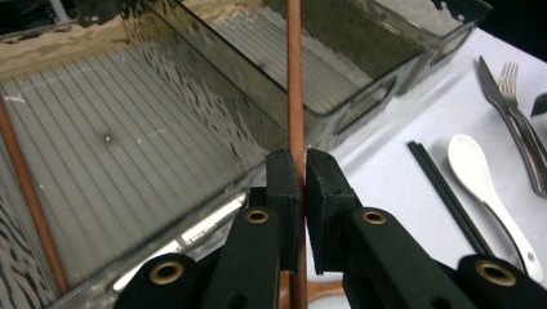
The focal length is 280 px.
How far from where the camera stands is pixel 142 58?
29.6 cm

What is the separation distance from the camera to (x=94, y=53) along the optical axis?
0.29 meters

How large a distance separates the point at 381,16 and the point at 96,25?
0.956 ft

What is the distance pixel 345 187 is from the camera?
81 millimetres

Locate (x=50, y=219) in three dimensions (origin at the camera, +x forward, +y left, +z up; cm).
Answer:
(19.0, 15.2, -4.5)

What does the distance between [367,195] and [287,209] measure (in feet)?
0.60

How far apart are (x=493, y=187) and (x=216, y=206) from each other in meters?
0.26

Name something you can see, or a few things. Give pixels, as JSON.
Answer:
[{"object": "brown chopstick", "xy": [294, 83]}]

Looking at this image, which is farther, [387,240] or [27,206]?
[27,206]

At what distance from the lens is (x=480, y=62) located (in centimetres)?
39.1

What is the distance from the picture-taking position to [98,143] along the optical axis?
22.9 centimetres

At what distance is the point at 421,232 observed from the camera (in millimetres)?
230

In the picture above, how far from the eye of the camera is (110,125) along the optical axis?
24.1 centimetres

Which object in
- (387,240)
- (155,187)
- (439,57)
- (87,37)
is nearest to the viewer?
(387,240)

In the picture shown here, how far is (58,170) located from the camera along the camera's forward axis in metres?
0.21

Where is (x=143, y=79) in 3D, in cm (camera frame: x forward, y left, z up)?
(28.0, 12.9, 7.5)

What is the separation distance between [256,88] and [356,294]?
0.564ft

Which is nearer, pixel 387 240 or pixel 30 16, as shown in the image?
pixel 387 240
